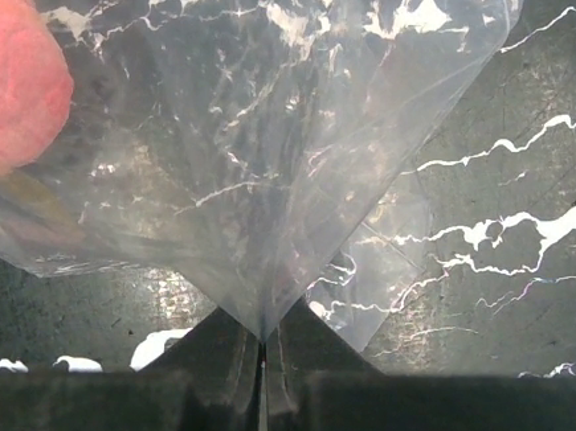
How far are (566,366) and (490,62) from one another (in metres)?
0.123

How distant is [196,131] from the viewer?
8.57 inches

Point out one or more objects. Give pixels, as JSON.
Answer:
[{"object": "film", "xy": [278, 74]}]

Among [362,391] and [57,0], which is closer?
[362,391]

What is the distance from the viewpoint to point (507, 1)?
8.58 inches

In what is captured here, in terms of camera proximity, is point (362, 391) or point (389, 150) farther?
point (389, 150)

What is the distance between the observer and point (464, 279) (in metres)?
0.228

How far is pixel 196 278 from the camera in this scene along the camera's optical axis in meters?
0.226

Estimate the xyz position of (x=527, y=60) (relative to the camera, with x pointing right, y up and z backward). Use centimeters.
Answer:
(9.2, 6.0, -22.1)

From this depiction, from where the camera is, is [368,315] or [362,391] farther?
[368,315]

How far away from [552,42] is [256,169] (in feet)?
0.406

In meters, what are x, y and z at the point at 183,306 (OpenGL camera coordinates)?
(-0.042, -0.036, -0.230)

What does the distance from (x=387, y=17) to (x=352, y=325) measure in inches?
4.74

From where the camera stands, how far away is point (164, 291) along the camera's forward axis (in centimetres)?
22.9

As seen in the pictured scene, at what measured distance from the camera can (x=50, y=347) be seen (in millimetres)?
231

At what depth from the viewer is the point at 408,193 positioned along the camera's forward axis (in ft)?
0.739

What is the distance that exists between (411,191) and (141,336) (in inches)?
4.81

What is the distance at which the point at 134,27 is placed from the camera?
21.7 cm
